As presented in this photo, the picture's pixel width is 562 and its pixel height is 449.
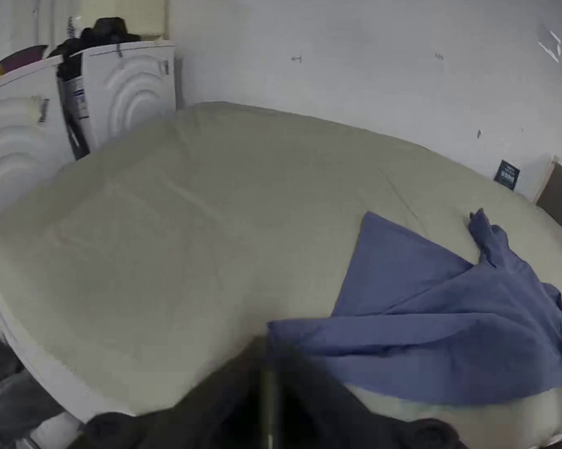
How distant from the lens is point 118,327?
196mm

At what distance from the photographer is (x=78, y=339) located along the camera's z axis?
0.170m

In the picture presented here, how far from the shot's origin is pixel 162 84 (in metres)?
0.892

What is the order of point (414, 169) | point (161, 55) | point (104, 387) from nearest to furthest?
point (104, 387) → point (414, 169) → point (161, 55)

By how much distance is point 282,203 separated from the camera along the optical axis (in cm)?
39.8

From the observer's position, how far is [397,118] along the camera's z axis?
979 mm

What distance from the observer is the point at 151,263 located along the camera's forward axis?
27.0cm

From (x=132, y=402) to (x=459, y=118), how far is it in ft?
4.721

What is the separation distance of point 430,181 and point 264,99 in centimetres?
87.2

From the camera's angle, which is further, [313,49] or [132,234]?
[313,49]

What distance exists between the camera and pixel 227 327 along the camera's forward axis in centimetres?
22.2

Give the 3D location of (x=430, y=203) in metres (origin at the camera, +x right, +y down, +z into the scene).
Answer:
(0.358, -0.054, 0.485)

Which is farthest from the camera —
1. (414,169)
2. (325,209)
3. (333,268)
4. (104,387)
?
(414,169)

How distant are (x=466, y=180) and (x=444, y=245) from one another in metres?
0.611

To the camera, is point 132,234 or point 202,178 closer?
point 132,234

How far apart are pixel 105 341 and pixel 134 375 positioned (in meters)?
0.055

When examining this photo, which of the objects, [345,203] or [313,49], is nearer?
[345,203]

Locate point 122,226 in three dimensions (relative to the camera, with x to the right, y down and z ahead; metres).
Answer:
(-0.249, 0.000, 0.312)

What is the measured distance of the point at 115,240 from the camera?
0.947 ft

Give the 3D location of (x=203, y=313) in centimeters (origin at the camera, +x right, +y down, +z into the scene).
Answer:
(-8.3, 9.5, 23.0)

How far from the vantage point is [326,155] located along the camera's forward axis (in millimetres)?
604

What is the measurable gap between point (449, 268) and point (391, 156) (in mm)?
518

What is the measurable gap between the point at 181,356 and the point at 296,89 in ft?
3.810
